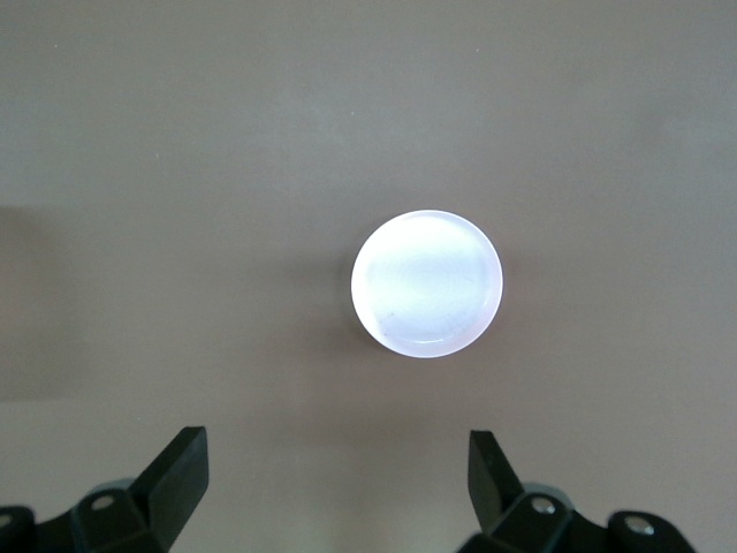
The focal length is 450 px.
> What is the depth value of the surface at (x=225, y=142)? I need it in inches.
21.0 in
> distance camera the surface at (x=715, y=107)
I need it in inches.
20.6 in
> Please report the distance between the lens and the surface at (x=530, y=462). I need it in inches.
24.1 in
> Work out how far the surface at (x=367, y=143) is from the camera's viewpoint. I need it in inches.
21.0 in
